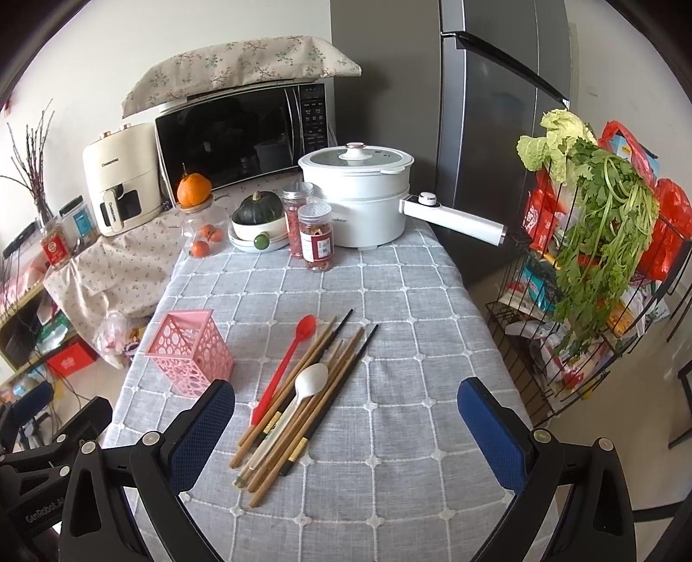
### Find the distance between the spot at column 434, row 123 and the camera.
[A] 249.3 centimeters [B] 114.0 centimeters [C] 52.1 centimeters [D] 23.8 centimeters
C

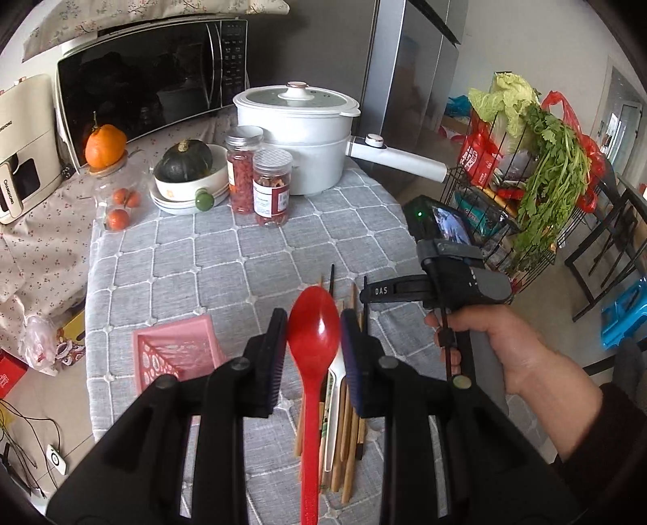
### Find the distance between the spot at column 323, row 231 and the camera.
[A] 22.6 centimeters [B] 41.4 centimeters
B

